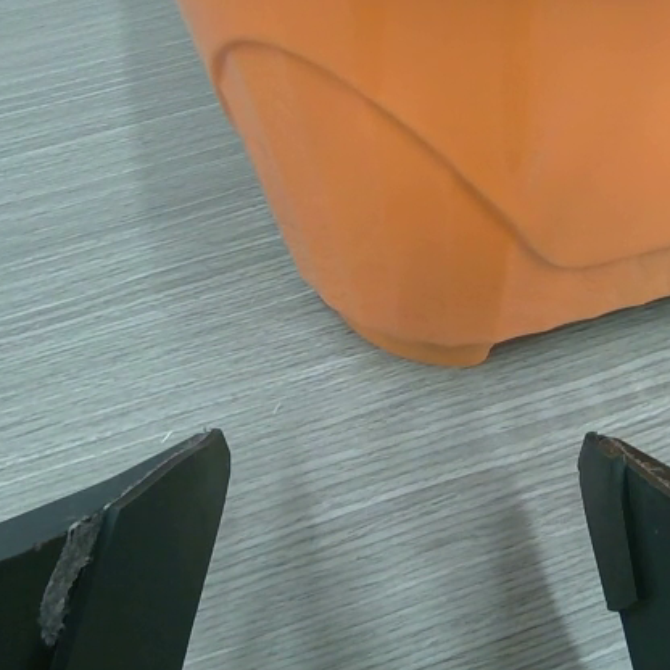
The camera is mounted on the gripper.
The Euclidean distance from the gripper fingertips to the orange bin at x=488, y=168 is 67 millimeters.
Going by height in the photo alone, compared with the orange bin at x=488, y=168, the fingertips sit lower.
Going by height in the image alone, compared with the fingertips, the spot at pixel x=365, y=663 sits lower.
